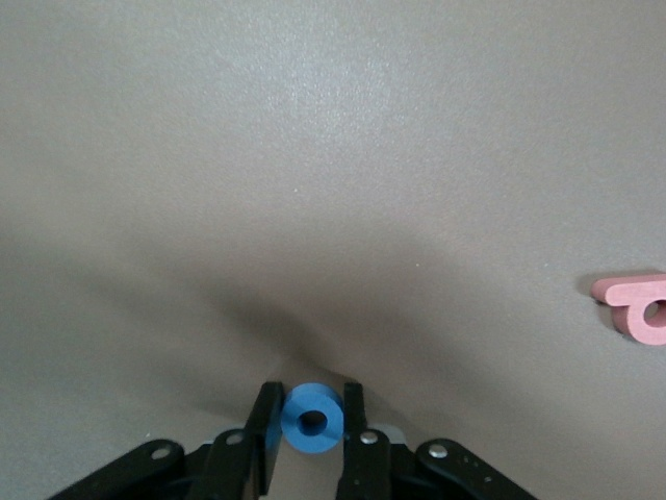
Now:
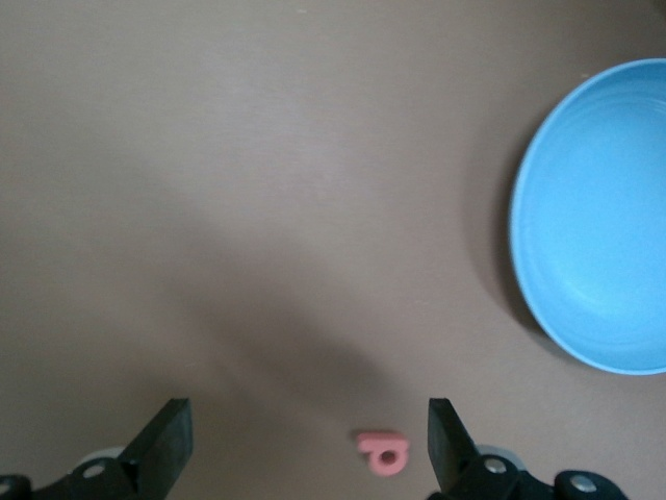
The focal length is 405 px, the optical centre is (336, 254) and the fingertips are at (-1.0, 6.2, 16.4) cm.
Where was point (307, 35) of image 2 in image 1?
out of view
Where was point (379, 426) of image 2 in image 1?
[631, 266]
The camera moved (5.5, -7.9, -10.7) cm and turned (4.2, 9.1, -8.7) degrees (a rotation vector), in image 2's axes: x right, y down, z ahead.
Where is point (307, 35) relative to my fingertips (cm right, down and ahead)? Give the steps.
In image 1: out of view, so can't triangulate
Depth ≈ 23.4 cm
Right of the camera = (x − centre x) × depth ÷ focal length = (307 − 336) × 23.4 ÷ 405 = -1.7 cm
Down from the camera = (y − centre y) × depth ÷ focal length = (35 − 254) × 23.4 ÷ 405 = -12.7 cm
From the fingertips = (right, down, depth) − fingertips = (-1.7, -12.7, 23.4) − (-1.0, 6.2, 16.4) = (-0.7, -18.9, 7.0) cm
Would the fingertips close on that exact spot? no
